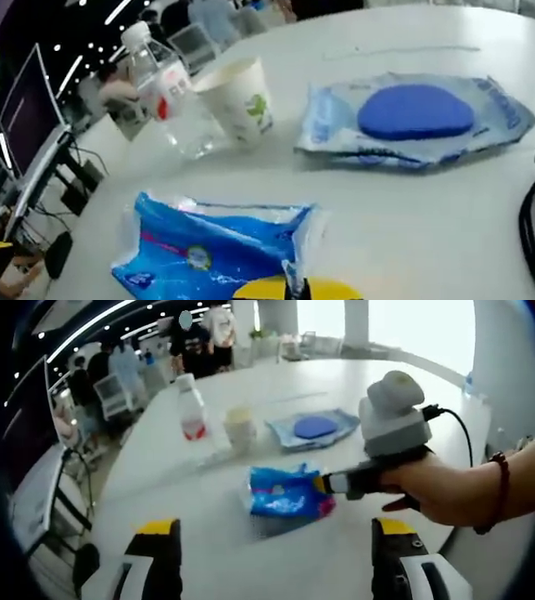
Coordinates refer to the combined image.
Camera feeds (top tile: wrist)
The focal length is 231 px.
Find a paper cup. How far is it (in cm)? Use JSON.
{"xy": [236, 99], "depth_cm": 18.8}
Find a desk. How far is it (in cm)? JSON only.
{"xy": [466, 278], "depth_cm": 9.0}
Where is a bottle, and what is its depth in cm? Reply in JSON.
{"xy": [167, 94], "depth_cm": 19.9}
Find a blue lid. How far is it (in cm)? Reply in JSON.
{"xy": [417, 118], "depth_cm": 16.9}
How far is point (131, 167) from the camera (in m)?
0.33
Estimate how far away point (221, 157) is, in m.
0.24
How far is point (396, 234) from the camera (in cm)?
12.5
